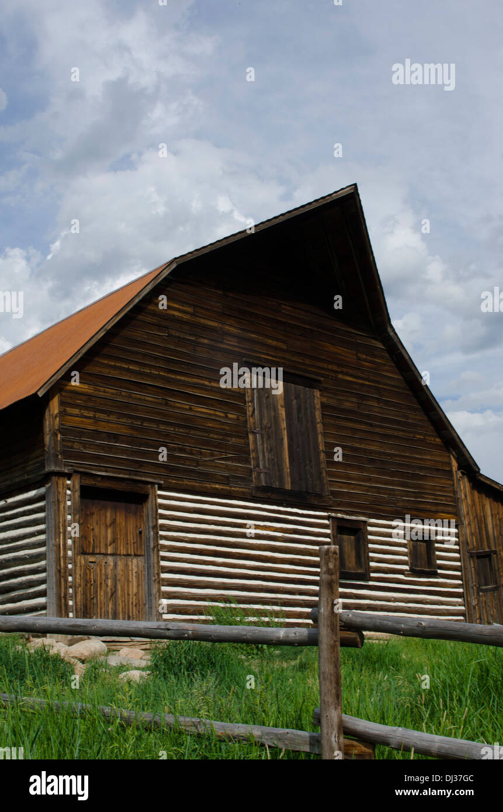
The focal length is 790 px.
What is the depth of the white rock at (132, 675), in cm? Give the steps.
Endpoints: (119, 674), (147, 677)
Physical size ≈ 29.3 cm
Size in pixels = √((147 - 119)² + (677 - 674)²) = 28 px
Distance from the camera = focal length × physical size / size in pixels = 790 × 29.3 / 28 = 826.7 cm
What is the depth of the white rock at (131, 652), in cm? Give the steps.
Endpoints: (118, 651), (144, 654)
Physical size ≈ 39.1 cm
Size in pixels = √((144 - 118)² + (654 - 651)²) = 26 px
Distance from the camera = focal length × physical size / size in pixels = 790 × 39.1 / 26 = 1188.0 cm
